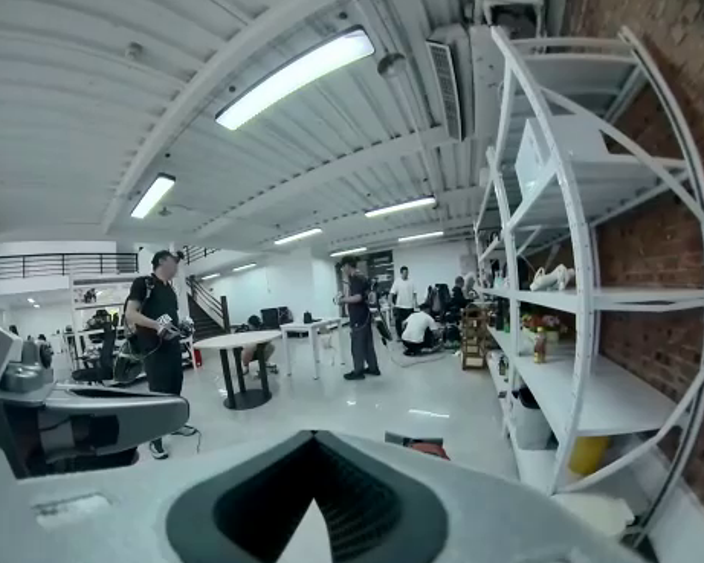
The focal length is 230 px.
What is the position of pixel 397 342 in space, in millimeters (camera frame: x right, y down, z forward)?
(956, 1227, 4603)

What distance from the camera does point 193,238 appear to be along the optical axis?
4153 mm

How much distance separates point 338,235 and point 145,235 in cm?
389.9

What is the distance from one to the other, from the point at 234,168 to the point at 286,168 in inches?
26.73

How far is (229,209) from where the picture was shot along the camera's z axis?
3.70 metres

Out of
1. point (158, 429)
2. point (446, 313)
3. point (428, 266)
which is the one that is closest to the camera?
point (158, 429)

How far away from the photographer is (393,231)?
5.15m

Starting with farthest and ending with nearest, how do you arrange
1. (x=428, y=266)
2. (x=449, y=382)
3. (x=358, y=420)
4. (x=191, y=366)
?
1. (x=428, y=266)
2. (x=191, y=366)
3. (x=449, y=382)
4. (x=358, y=420)

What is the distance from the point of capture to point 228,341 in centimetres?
209.1

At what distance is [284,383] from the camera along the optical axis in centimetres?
267.3

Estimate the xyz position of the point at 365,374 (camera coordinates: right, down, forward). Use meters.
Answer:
(0.202, 1.212, 2.871)

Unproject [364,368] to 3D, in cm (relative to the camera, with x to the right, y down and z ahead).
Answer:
(17.7, 112.0, 285.5)

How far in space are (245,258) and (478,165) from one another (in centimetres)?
468.8

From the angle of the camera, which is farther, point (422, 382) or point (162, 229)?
point (162, 229)

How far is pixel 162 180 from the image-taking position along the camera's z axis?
1.85m

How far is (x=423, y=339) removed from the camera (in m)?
3.68

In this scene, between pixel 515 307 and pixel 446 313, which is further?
pixel 446 313

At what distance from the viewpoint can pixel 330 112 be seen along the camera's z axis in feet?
6.88

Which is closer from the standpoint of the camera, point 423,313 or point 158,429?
point 158,429

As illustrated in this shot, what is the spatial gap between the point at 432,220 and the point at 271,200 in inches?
138.92

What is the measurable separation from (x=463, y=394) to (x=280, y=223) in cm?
453.1

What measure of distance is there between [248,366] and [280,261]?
241.4 cm

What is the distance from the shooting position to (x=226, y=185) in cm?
295.8
